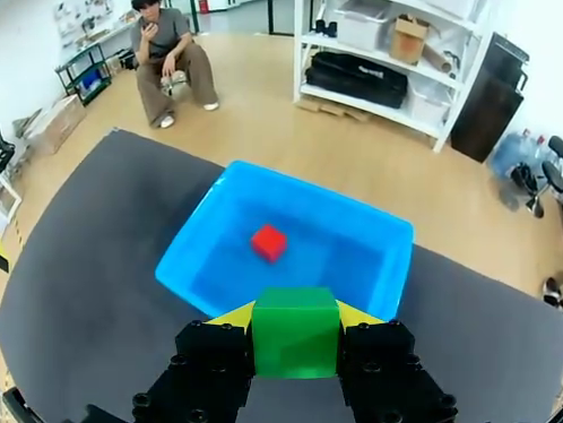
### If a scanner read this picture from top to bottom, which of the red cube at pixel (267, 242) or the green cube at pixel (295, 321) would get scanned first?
the red cube

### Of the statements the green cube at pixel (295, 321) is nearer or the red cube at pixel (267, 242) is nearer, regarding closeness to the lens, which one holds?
the green cube is nearer

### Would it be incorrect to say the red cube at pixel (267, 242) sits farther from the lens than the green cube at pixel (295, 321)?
no

